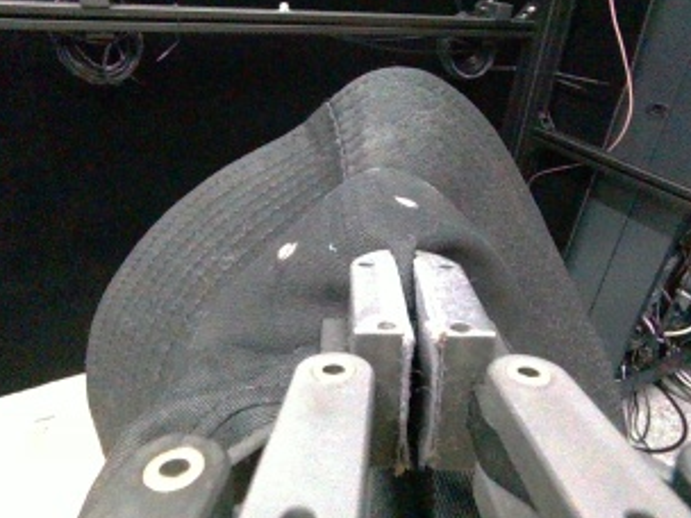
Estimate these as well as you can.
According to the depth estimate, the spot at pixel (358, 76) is 115.8 cm from the camera.
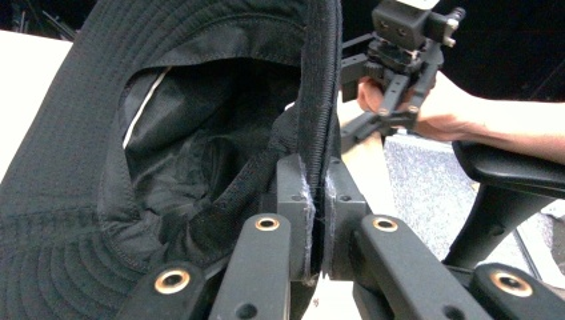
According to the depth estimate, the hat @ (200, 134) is 28.5 cm from the camera.
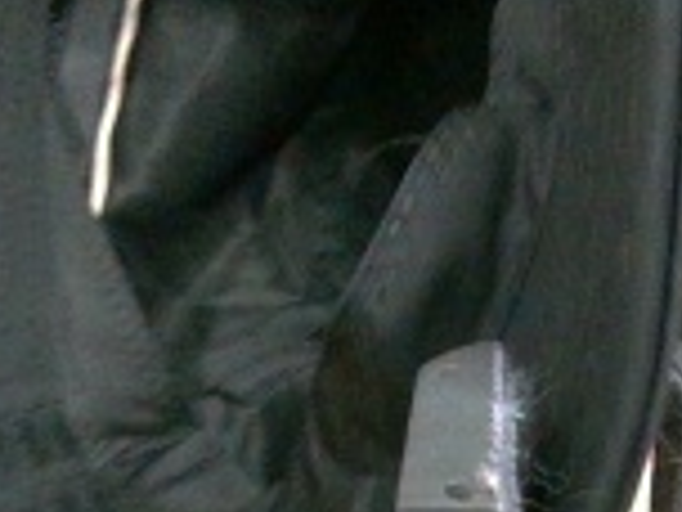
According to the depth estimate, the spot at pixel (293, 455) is 26.6 cm from the camera.
